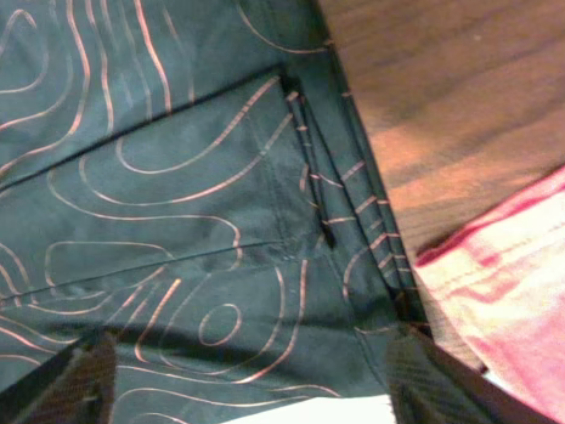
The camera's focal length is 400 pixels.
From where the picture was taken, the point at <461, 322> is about 178 mm away.
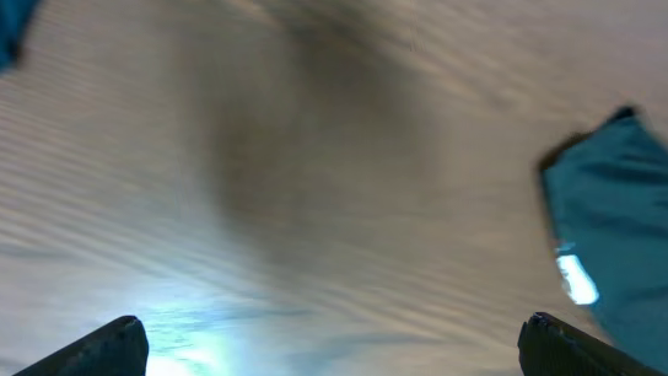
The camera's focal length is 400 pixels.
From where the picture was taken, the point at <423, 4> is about 306 mm away.
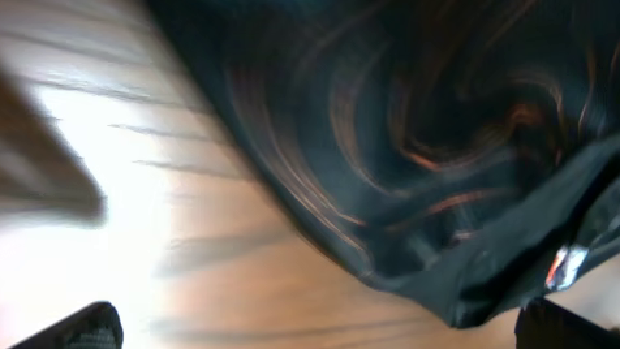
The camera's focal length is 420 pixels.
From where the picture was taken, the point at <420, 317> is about 221 mm away.
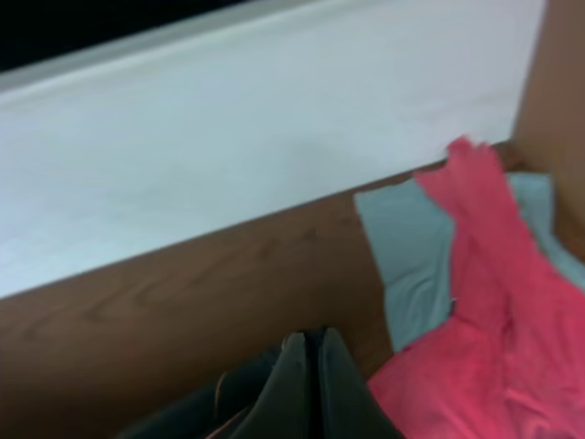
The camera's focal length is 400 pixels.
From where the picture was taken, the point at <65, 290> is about 786 mm away.
